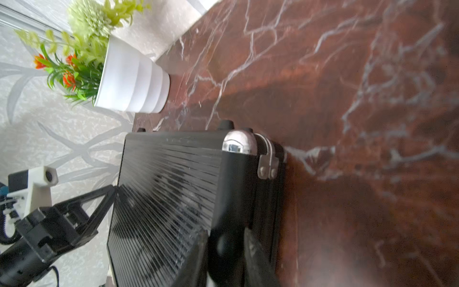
> What planar nudge makes the fingers point straight at the chrome latch (millimeters)? Count right and down as positive.
[+28, -32]
> From the tips of the fingers, how far forward along the approach axis is the black case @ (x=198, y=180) (millimeters)?
38
> How far to go forward till I'm level with the chrome latch (millimeters)?
25
> Before approaching the black case, how far must I move horizontally and vertically to be lined up (millimeters)? Positive means right and down.
[-21, -8]
